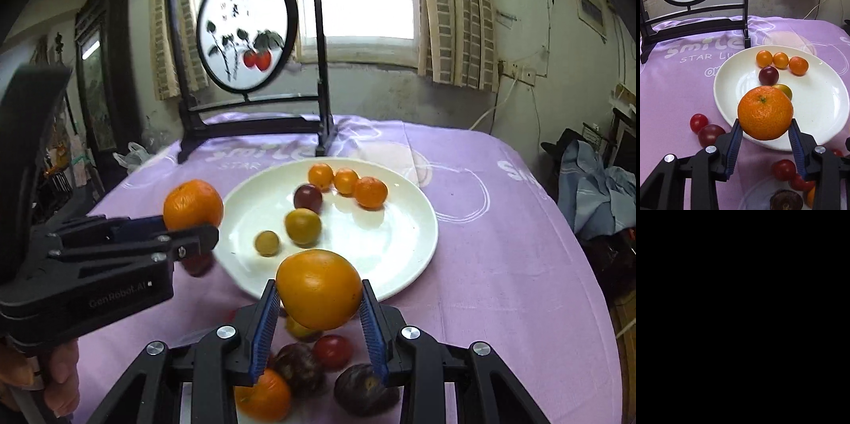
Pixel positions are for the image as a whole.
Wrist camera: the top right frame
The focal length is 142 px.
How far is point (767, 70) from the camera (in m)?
0.261
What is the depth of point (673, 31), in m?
0.359
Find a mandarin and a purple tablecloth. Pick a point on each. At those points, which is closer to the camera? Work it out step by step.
Mandarin: at (765, 112), depth ~ 10.0 cm
Purple tablecloth: at (651, 97), depth ~ 23.2 cm
Depths: 10.0 < 23.2
Closer to the camera: mandarin
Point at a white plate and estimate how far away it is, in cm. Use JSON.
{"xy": [824, 97], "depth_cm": 27.2}
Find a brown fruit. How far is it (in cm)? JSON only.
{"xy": [786, 203], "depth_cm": 12.8}
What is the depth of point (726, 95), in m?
0.243
